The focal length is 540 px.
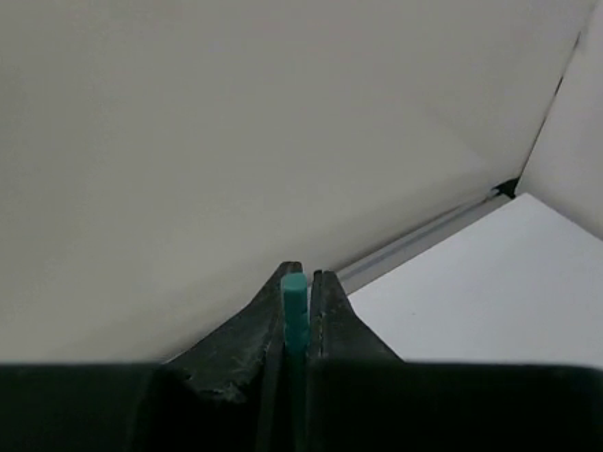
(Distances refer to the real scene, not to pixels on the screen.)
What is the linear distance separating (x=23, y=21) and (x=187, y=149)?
0.163 meters

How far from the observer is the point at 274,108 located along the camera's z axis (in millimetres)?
497

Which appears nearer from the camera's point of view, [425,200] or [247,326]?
[247,326]

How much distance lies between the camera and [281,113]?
50.6 cm

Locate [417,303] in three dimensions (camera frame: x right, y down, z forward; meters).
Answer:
(0.155, 0.103, 0.711)

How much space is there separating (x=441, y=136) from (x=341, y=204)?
17.1 cm

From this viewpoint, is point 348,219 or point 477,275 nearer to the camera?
point 348,219

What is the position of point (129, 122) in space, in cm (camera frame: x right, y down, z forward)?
(-13.1, -7.9, 41.5)

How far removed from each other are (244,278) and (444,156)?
330mm

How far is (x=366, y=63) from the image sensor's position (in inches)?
21.01

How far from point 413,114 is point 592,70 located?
1.116ft

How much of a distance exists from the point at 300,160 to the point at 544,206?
53.3 cm

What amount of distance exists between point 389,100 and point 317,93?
0.368ft

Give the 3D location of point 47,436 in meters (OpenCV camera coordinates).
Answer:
(-0.015, 0.012, 0.032)

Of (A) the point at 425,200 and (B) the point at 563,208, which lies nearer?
(A) the point at 425,200

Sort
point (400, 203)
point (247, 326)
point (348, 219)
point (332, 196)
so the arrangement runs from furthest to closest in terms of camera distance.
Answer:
point (400, 203) > point (348, 219) > point (332, 196) > point (247, 326)

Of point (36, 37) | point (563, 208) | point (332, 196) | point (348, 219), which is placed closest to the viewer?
point (36, 37)

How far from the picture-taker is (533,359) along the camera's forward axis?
657 millimetres

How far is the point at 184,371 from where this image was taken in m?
0.076

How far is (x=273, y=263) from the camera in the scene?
0.651m

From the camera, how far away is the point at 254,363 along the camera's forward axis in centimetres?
8.2

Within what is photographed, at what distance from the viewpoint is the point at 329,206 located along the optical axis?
648 mm

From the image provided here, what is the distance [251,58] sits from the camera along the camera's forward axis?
17.55 inches
